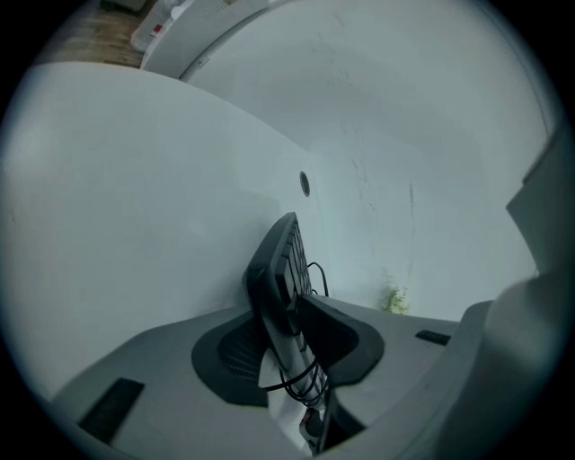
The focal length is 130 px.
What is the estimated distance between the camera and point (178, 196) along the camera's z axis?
0.256ft

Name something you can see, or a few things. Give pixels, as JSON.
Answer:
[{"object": "bundled cable", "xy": [301, 381]}]

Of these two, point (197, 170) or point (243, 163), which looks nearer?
point (197, 170)

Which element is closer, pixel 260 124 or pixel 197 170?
pixel 197 170

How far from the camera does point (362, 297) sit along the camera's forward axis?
50.5cm

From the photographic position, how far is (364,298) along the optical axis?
0.501 metres

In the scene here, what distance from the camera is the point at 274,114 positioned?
401mm

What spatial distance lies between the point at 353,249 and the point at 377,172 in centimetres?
27.2

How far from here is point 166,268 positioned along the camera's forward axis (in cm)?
6.6

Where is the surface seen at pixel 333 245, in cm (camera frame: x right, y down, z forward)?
(17.1, 5.8, 48.6)

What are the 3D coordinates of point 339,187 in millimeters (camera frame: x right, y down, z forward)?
(168, -140, 415)

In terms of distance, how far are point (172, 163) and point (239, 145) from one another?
0.085 m

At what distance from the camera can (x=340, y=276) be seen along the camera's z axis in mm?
516

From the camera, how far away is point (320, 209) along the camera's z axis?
45.9 cm

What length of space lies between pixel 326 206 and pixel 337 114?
0.306 m

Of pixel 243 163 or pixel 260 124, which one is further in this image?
pixel 260 124

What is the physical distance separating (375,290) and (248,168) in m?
0.618

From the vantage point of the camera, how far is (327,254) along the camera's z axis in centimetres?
49.9
